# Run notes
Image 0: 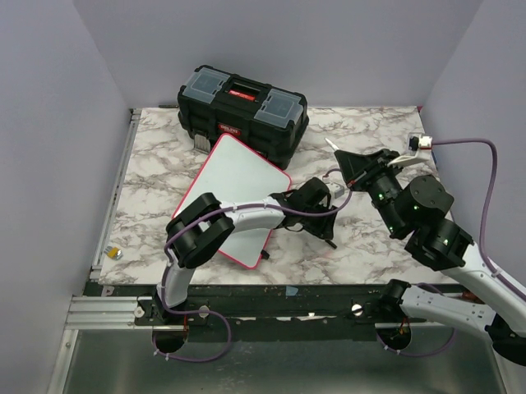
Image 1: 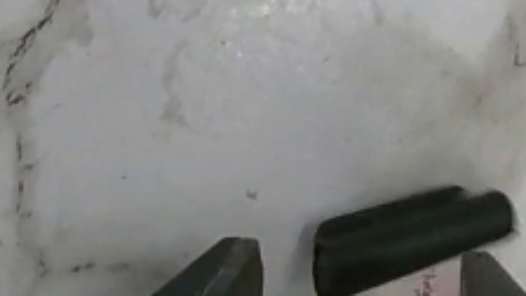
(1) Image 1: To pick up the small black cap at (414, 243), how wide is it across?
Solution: 1.4 centimetres
